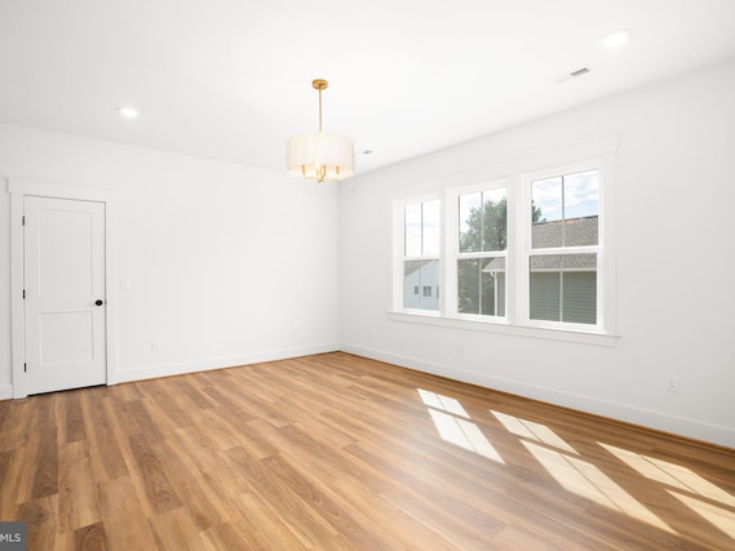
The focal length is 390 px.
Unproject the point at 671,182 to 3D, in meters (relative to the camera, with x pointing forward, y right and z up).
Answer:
(3.21, 2.42, 0.74)

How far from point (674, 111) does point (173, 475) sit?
4.55 m

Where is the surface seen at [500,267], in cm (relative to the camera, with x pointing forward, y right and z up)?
(445, 149, 9)

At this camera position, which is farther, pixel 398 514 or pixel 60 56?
pixel 60 56

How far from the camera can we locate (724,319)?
2989 mm

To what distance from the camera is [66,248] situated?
13.6 feet

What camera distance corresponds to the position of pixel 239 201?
5.43 meters

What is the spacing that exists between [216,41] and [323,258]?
3978 mm

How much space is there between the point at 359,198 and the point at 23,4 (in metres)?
4.42

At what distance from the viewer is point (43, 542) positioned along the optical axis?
175 cm

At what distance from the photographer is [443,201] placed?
4.95m

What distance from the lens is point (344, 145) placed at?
2.81 metres

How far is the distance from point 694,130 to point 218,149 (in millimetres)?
4711

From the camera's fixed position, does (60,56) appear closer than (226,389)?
Yes

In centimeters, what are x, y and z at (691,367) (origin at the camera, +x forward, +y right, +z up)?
(312, 250, -71)

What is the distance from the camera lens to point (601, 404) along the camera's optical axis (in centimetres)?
354

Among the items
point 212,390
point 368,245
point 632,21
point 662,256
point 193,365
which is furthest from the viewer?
point 368,245

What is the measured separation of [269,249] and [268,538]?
4.34m

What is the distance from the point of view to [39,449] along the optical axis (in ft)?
8.93

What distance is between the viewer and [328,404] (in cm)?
379

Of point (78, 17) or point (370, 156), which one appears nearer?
point (78, 17)

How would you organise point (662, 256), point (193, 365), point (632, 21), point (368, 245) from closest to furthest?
point (632, 21) < point (662, 256) < point (193, 365) < point (368, 245)

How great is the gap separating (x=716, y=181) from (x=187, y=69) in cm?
408
